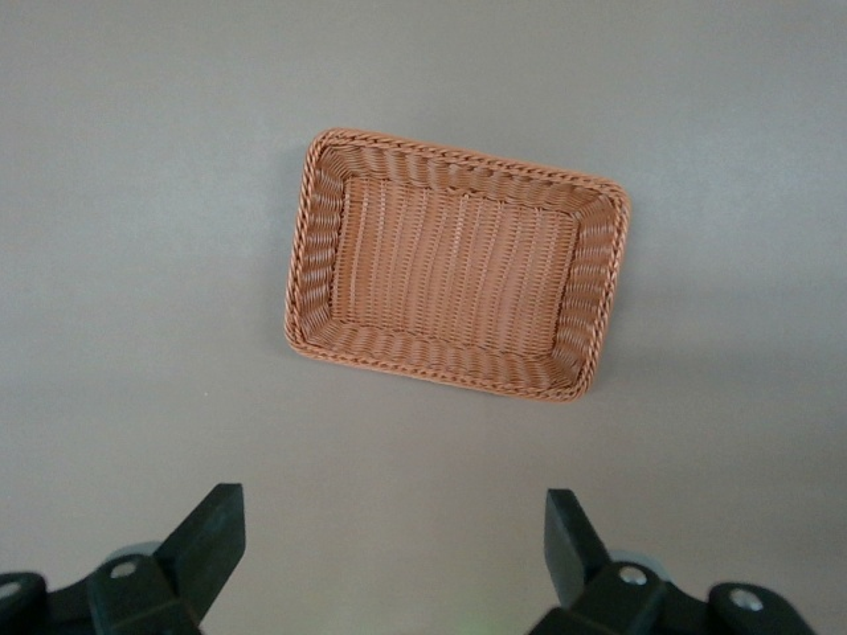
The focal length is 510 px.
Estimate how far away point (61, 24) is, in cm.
57.2
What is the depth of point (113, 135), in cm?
59.0
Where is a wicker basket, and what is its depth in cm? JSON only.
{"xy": [451, 265], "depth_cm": 60.5}
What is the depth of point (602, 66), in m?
0.573
